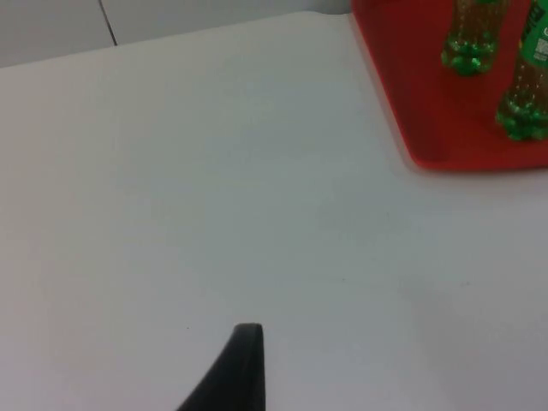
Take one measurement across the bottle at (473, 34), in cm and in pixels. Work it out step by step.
Physical span: about 5.3 cm
Edges: (450, 29), (497, 40)
Span in the image = sqrt((497 - 450)^2 + (40 - 29)^2) = 48 px
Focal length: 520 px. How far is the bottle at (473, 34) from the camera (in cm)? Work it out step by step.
Depth = focal length * physical span / span in the image = 520 * 5.3 / 48 = 57.4 cm
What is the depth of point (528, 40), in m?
0.479
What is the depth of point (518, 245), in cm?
46.5
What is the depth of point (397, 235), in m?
0.479
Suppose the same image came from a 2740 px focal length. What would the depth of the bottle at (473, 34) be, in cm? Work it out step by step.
Depth = focal length * physical span / span in the image = 2740 * 5.3 / 48 = 302.5 cm
